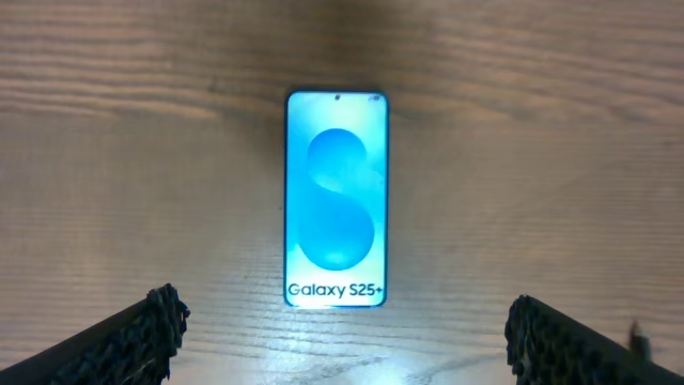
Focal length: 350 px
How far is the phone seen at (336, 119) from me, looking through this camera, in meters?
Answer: About 0.251 m
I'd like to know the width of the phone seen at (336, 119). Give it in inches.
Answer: About 2.9 in
